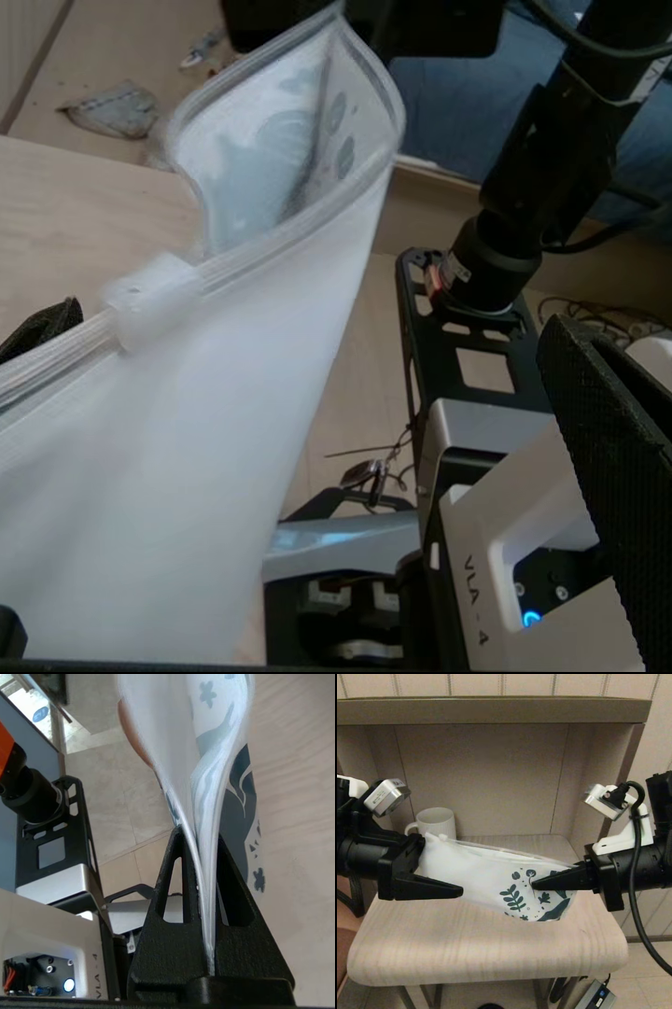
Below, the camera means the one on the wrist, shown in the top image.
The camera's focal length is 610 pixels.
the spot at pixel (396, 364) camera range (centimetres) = 142.6
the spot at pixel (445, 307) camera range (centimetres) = 64.5
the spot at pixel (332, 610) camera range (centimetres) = 85.9
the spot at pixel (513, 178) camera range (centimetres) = 55.0
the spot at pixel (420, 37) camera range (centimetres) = 24.9
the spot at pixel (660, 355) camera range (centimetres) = 33.1
